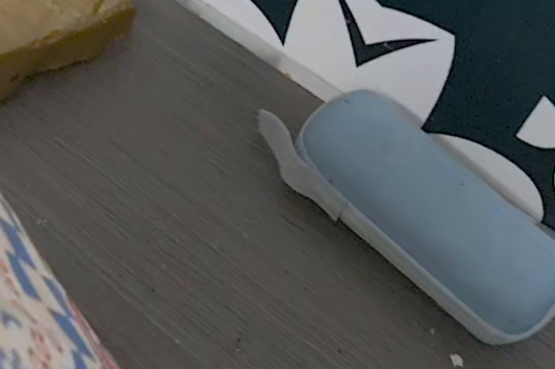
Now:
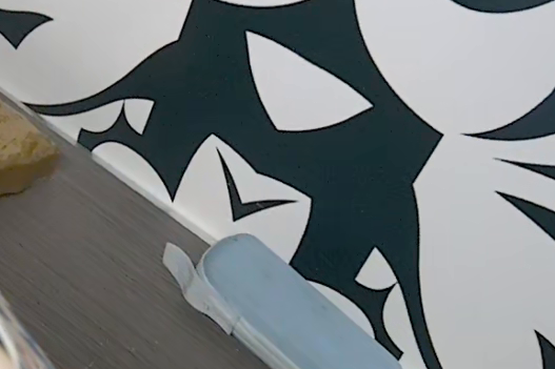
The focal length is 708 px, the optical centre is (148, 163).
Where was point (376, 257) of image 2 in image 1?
[546, 107]
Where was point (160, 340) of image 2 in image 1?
[252, 230]
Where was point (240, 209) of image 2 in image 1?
[364, 52]
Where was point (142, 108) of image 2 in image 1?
out of view
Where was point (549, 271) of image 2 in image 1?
out of view
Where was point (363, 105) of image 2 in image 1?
out of view
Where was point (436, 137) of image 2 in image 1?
out of view
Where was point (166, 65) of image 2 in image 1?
out of view
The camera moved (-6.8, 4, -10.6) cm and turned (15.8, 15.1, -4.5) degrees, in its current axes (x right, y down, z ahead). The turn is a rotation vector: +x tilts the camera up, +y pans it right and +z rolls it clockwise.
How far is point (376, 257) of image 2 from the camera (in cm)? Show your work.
Same point in image 1: (546, 107)
Lens distortion: small, but non-square pixels can throw off triangulation
Depth: about 60.4 cm
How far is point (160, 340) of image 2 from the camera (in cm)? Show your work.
Same point in image 1: (252, 230)
Lens distortion: small, but non-square pixels can throw off triangulation
Depth: about 53.3 cm
